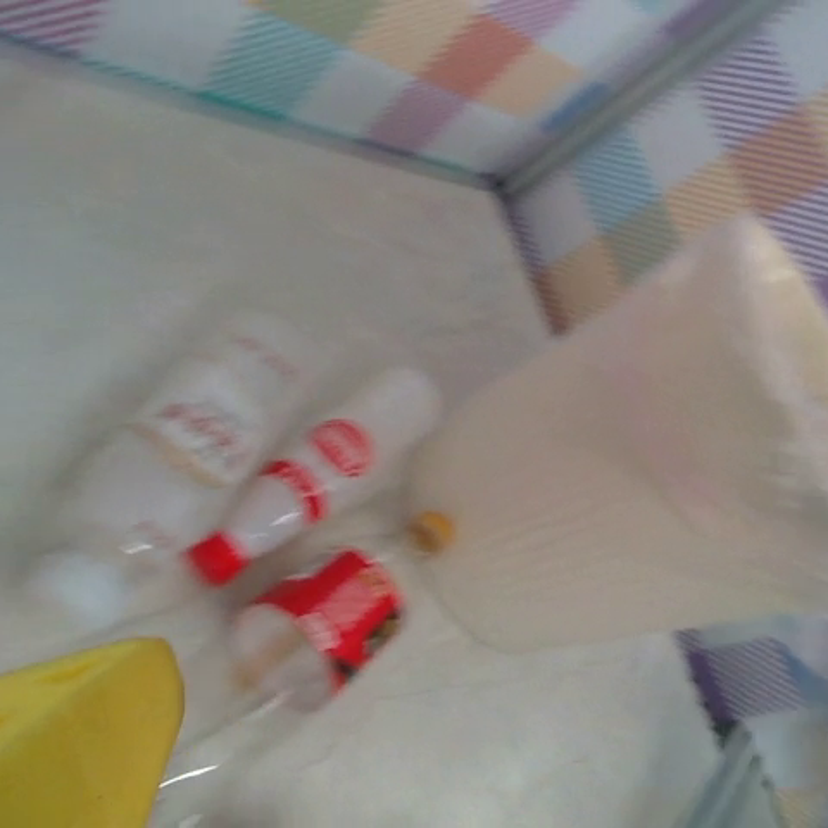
### Is the smooth red plastic cap seen at (216, 559)'s center x pixel coordinate greater than the white-labelled bottle seen at (354, 449)'s?
no

### If the smooth red plastic cap seen at (216, 559) slid sideways at a constant speed, which way, right or left, would get it out of the photo later?
right

